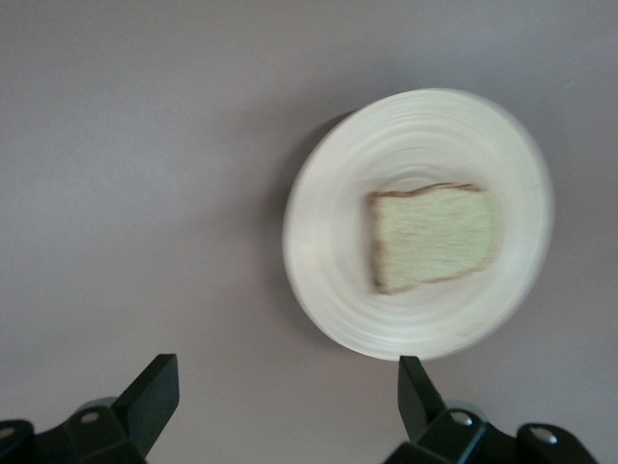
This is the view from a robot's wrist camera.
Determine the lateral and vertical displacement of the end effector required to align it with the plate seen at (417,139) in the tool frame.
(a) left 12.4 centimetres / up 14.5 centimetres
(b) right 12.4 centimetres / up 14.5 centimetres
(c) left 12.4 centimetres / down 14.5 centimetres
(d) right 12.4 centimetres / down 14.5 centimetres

b

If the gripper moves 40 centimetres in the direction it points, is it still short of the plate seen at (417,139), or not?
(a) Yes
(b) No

b

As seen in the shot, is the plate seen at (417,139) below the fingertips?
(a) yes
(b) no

b

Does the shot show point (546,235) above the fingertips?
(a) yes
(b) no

a

